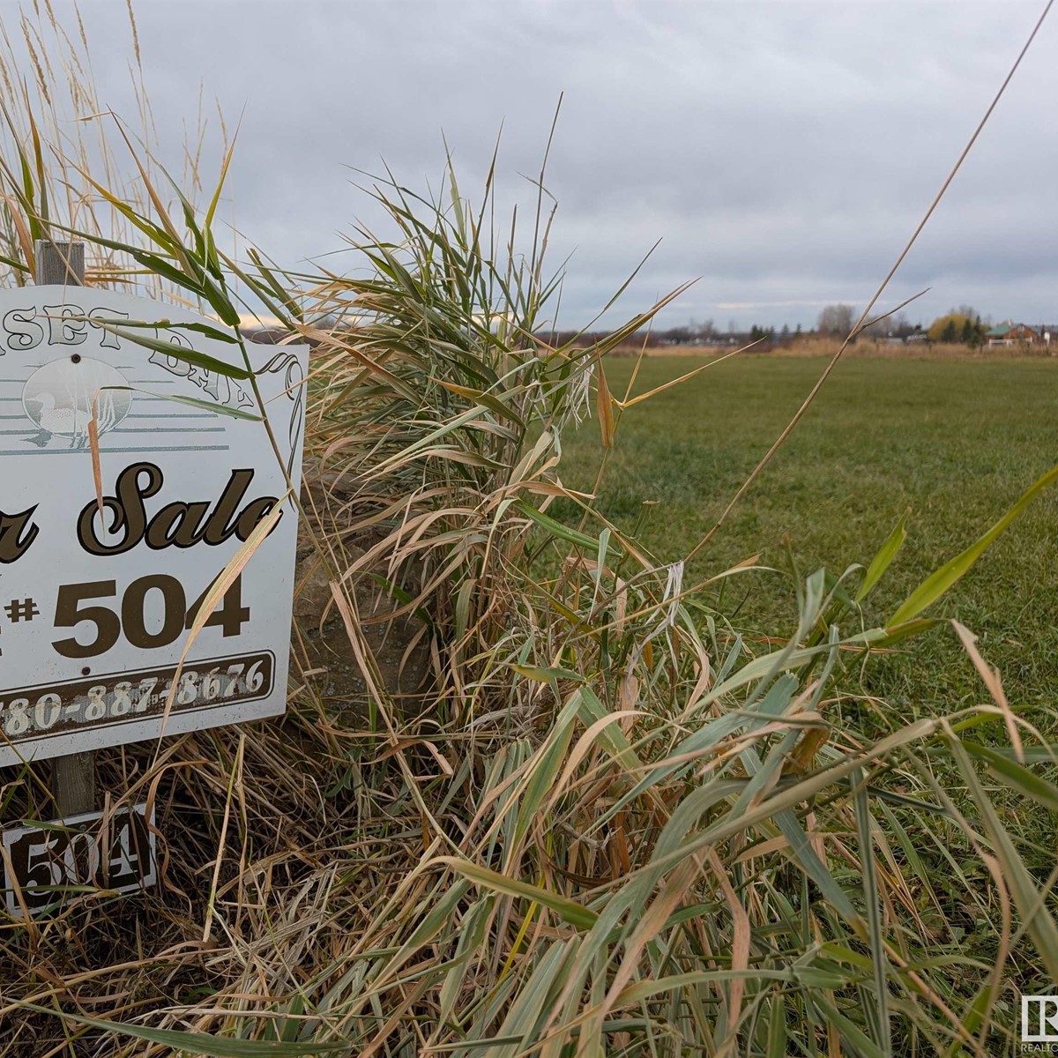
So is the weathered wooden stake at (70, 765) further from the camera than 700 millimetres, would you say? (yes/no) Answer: yes
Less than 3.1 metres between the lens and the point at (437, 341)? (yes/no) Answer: yes
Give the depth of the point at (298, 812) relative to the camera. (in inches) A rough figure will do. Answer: 56 inches
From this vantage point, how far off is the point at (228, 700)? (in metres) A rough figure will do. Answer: 1.37 metres
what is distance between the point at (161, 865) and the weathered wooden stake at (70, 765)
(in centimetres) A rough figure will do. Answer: 17 centimetres
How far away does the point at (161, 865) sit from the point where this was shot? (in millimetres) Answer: 1385 millimetres
